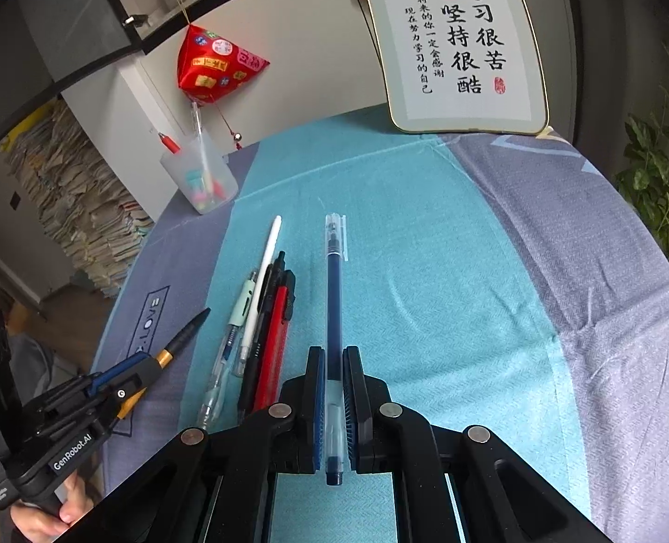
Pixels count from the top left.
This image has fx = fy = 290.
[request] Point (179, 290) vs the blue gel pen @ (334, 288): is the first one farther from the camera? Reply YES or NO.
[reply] YES
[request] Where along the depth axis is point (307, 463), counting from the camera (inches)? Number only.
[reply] 2.6
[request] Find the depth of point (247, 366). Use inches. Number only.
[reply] 6.7
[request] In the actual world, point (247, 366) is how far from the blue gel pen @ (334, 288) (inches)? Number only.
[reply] 3.2
